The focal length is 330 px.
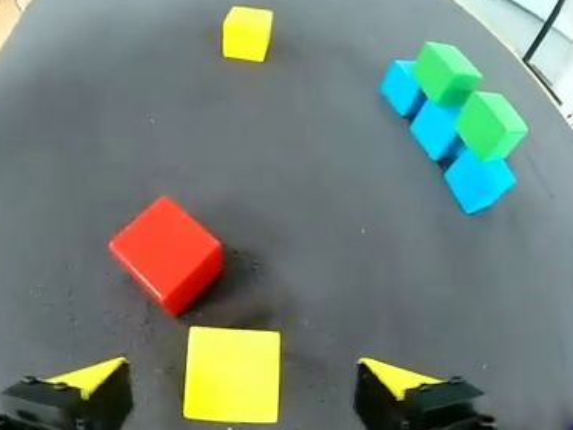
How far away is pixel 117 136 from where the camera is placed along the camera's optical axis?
164 mm

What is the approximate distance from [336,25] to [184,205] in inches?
9.17

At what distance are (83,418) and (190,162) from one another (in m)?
0.13

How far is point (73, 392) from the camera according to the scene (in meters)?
0.06

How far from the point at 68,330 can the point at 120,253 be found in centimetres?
5.1

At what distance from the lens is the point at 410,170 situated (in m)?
0.18

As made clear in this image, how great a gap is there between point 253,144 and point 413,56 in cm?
20.1

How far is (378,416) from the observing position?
0.07 m

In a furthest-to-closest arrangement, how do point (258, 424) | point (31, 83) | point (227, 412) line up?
point (31, 83)
point (258, 424)
point (227, 412)

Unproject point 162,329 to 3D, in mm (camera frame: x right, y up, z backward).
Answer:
(-50, -46, -119)

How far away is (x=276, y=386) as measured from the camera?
0.09 metres

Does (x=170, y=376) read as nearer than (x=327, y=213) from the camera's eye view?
Yes

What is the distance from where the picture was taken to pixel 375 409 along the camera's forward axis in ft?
0.26

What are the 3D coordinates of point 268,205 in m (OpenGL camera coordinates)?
(-0.008, 0.004, -0.156)

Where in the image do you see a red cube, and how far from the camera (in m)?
(165, 253), 0.105 m

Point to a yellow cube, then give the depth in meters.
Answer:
[230,373], 0.088 meters

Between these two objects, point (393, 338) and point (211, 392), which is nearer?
point (211, 392)

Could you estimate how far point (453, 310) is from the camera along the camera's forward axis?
144mm

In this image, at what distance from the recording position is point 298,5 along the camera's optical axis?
0.28 m
